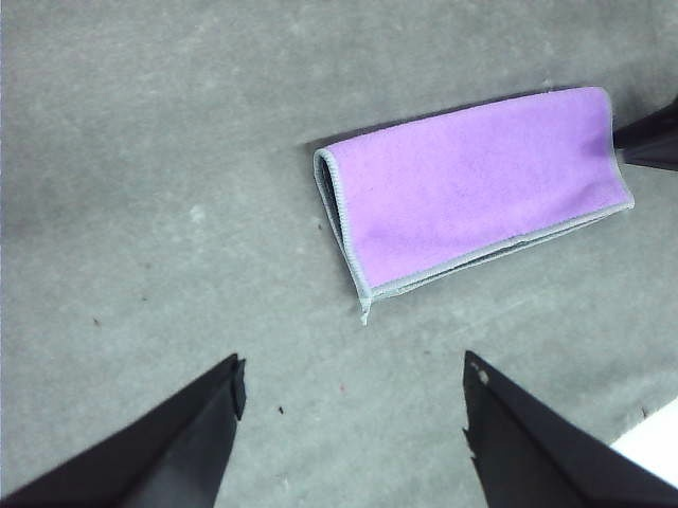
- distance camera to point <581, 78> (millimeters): 418
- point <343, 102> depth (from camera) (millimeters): 343
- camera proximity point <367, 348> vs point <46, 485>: point <46, 485>
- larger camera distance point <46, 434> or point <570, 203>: point <570, 203>
